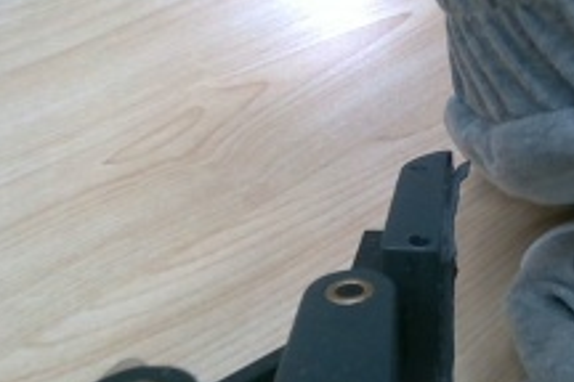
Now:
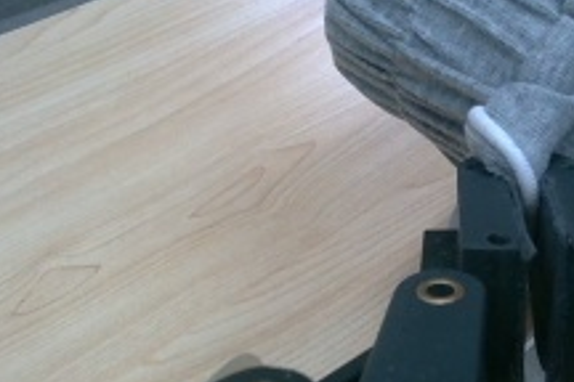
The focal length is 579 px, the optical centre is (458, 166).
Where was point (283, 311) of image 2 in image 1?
[216, 283]
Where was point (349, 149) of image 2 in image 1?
[309, 93]
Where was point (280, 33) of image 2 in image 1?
out of view
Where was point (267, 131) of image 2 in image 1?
[209, 66]
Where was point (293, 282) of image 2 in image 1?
[231, 248]
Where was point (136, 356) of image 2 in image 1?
[19, 336]
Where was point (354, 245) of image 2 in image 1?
[310, 205]
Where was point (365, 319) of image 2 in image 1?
hidden
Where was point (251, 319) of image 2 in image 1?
[174, 292]
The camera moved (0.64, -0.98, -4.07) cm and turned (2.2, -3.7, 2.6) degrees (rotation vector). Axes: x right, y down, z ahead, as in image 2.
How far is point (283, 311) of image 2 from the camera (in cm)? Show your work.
In image 1: (216, 283)
Lens distortion: small
Without the rotation = (216, 283) rotated by (-2.2, 3.7, -2.6) degrees = (263, 313)
Shift in x = 263 - 283 = -20 px
Pixels from centre = 263 - 458 = -195 px
Depth = (focal length * move right - pixels from centre * move ahead) / shift = (579 * 0.64 - (-195) * (-4.07)) / (-20) = (370.56 - 793.65) / (-20) = -423.09 / (-20) = 21.2 cm
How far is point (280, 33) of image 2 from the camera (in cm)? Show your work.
In image 1: out of view, so can't triangulate
Depth ~ 32.2 cm
